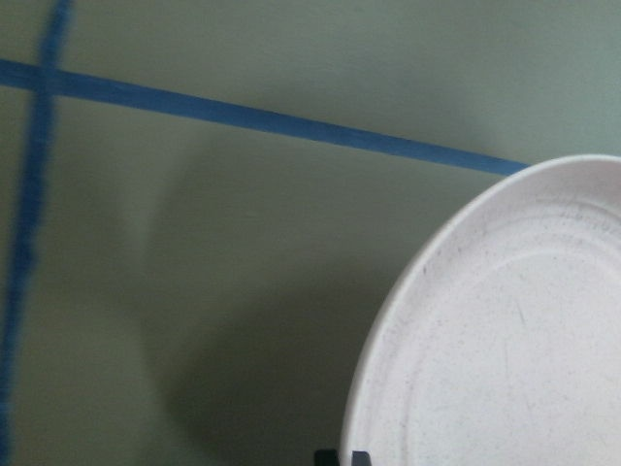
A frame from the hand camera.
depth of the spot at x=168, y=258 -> 20.0 cm.
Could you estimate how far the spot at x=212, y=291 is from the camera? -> 21.0 cm.
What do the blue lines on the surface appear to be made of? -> The blue lines appear to be strips of adhesive tape.
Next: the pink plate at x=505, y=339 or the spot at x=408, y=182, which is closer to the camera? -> The pink plate at x=505, y=339.
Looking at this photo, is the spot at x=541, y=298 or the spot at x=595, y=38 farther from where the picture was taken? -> The spot at x=595, y=38.
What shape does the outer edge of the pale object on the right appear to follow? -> The visible part of its edge follows a smooth, rounded curve.
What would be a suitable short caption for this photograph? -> Close view of a plate beside blue lines
